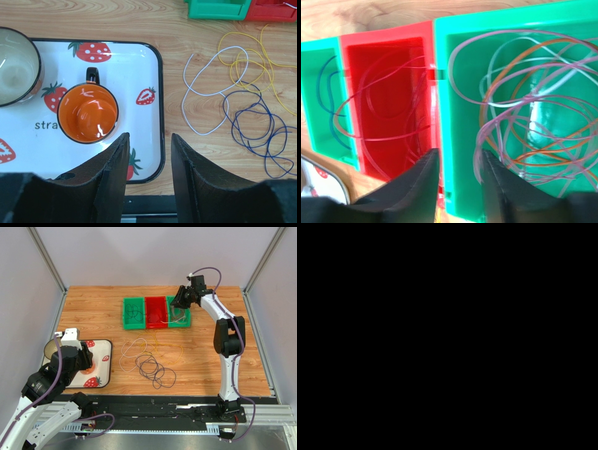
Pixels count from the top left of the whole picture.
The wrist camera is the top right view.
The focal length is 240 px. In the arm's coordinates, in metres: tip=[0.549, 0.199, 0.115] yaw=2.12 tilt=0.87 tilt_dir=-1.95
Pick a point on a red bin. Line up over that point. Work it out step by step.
Red bin: at (388, 63)
Spot straight below the gripper: (518, 125)
Gap right in the image: about -0.134 m
Gap up in the image: about 0.056 m
Image right, in the arm's axes = (cos(yaw), sin(yaw)) = (cos(2.12), sin(2.12)) = (-0.522, 0.853)
Image up, in the arm's axes = (-sin(yaw), cos(yaw)) = (-0.853, -0.522)
Move = gap right * image right + gap up * image up = -0.134 * (-0.522, 0.853) + 0.056 * (-0.853, -0.522) = (0.022, -0.144) m
New position = tip + move = (0.549, 0.199) + (0.022, -0.144) = (0.571, 0.055) m
Distance to move = sqrt(0.022^2 + (-0.144)^2) = 0.146 m
Lined up to begin with (within 0.02 m)? 0.146 >= 0.02, so no
